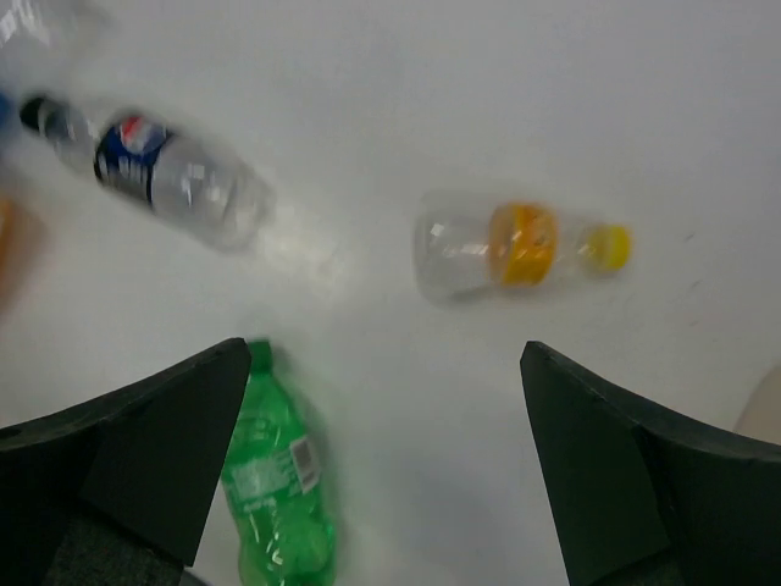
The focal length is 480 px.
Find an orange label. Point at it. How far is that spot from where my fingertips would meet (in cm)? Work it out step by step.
Where the fingertips would meet: at (382, 351), depth ≈ 14.9 cm
Orange label: at (513, 250), depth ≈ 30.9 cm
Ahead = object depth − fingertip depth = 30.9 − 14.9 = 16.0 cm
Right of the fingertips ≈ 7.8 cm
Down from the fingertips ≈ -4.4 cm
Total distance = √(ahead² + right² + down²) = √(16.0² + 7.8² + (-4.4)²) = 18.3 cm
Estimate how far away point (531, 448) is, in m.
0.35
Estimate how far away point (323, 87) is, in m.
0.37
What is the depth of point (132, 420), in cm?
8.7
